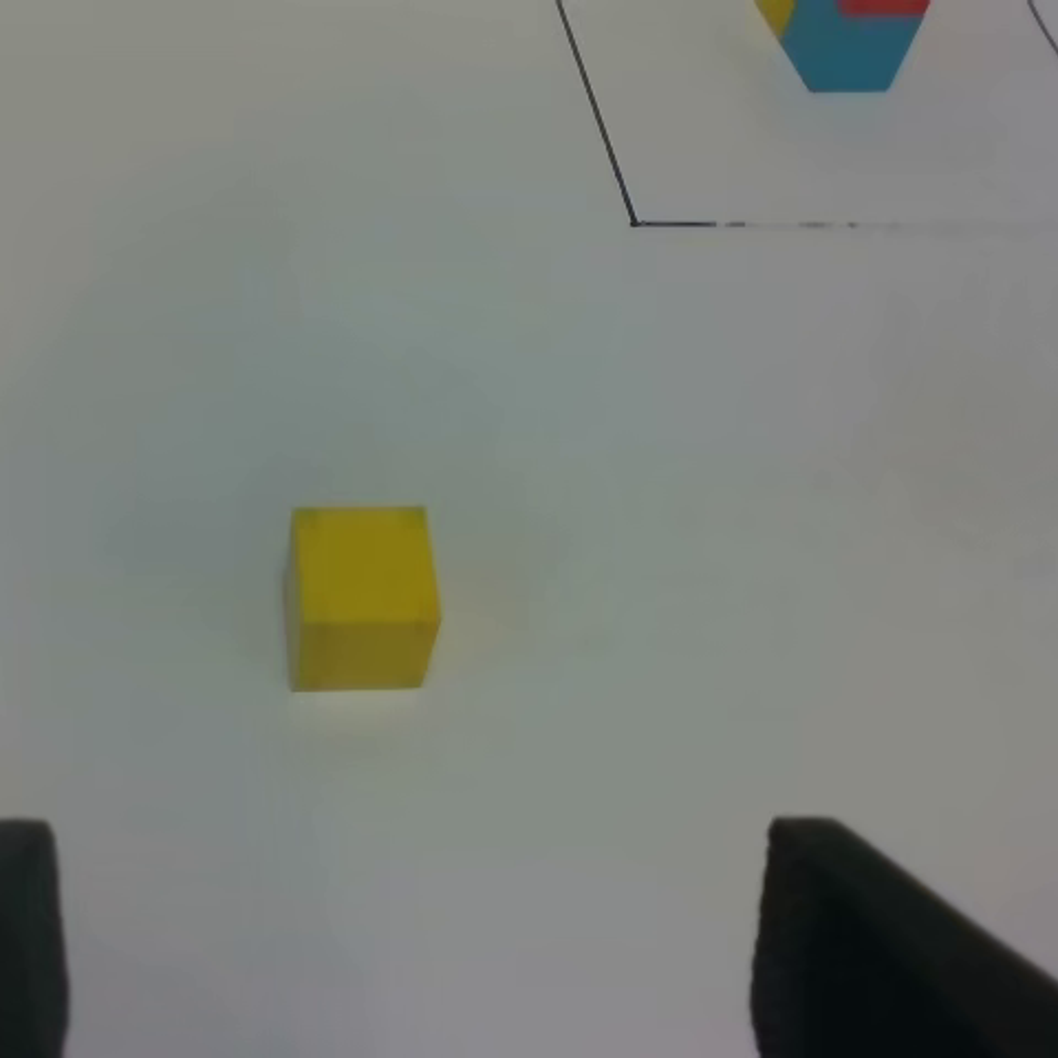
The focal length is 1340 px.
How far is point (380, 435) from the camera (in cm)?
45.6
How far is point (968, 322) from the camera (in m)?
0.521
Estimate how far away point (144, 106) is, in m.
0.543
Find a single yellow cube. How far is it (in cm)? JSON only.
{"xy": [360, 598], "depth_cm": 36.5}
